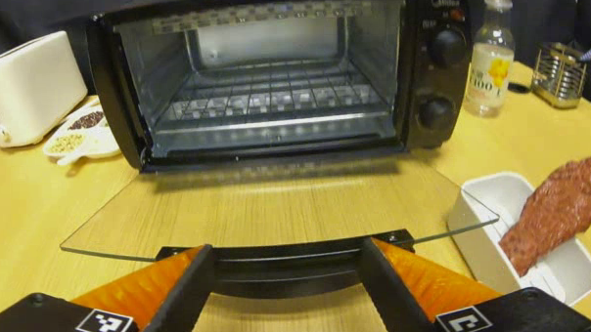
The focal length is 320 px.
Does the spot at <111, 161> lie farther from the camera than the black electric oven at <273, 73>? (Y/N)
N.
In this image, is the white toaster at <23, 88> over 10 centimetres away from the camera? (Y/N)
Y.
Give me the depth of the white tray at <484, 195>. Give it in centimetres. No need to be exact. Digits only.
23
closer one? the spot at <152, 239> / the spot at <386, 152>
spot at <152, 239>
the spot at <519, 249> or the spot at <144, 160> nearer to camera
spot at <519, 249>
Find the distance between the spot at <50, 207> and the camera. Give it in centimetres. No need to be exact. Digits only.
28
